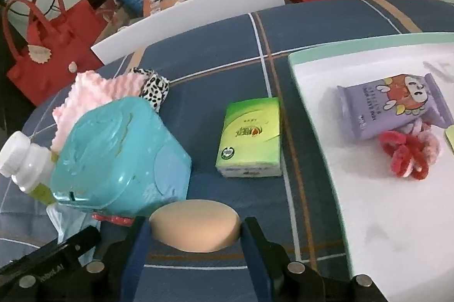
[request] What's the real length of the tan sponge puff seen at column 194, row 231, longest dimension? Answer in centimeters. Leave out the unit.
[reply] 4.3
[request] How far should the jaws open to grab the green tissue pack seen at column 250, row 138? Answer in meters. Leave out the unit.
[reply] 0.046
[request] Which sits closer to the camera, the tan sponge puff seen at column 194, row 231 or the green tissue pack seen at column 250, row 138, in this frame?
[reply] tan sponge puff
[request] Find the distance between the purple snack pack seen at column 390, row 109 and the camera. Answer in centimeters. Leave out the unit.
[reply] 12.6
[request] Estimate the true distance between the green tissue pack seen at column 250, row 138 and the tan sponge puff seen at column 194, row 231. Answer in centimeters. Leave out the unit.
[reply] 9.2
